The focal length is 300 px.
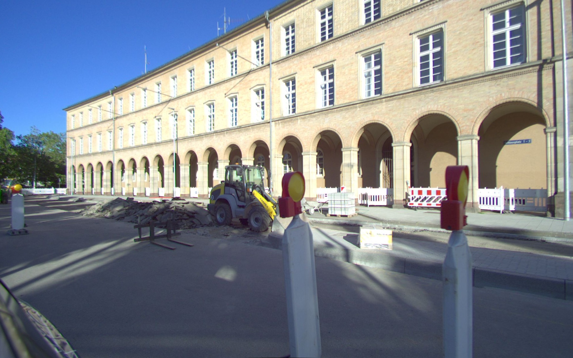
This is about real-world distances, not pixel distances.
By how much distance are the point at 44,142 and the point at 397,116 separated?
2849 inches

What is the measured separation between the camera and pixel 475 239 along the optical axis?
8676 mm

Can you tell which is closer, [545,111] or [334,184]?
[545,111]

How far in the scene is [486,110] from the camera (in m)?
12.9

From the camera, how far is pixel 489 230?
9.47 metres

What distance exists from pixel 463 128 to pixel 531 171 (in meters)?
4.23

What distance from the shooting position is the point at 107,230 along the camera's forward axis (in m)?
9.78

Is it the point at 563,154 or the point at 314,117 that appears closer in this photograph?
the point at 563,154

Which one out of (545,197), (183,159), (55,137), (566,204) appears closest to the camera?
(566,204)

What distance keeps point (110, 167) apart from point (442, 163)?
4085 centimetres

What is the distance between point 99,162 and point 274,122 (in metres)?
32.4

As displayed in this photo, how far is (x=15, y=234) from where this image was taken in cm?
900

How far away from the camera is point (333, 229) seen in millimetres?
11235

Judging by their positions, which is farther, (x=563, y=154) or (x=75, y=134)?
(x=75, y=134)

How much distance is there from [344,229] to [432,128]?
1006 cm

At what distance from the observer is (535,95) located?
11747 millimetres

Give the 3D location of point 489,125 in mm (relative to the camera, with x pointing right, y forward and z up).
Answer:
(10749, 15406, 2622)

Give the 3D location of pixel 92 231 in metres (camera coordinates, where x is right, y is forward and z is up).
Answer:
(-6.29, 9.86, -1.72)

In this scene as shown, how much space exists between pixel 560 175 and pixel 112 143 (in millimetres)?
43783

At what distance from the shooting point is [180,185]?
29700 mm

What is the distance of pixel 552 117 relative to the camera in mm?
11397

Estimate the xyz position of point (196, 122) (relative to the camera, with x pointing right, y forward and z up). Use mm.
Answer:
(-8044, 28017, 5049)

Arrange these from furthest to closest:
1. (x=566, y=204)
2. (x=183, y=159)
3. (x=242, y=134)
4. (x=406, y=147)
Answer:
(x=183, y=159)
(x=242, y=134)
(x=406, y=147)
(x=566, y=204)
